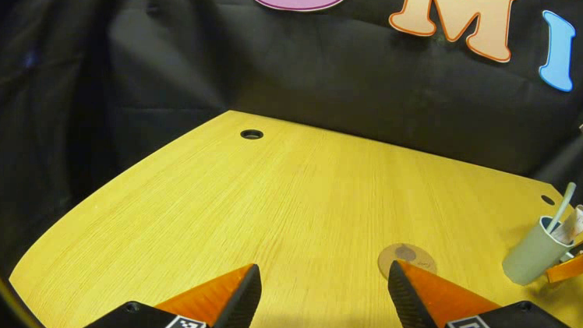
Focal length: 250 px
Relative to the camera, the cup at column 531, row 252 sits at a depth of 21 centimeters.
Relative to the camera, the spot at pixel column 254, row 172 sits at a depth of 43 centimeters.
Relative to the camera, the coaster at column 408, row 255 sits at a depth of 29 centimeters.
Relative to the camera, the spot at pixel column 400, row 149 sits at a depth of 61 centimeters.
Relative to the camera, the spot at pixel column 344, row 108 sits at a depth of 60 centimeters.
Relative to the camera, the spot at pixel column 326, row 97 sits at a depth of 60 centimeters.
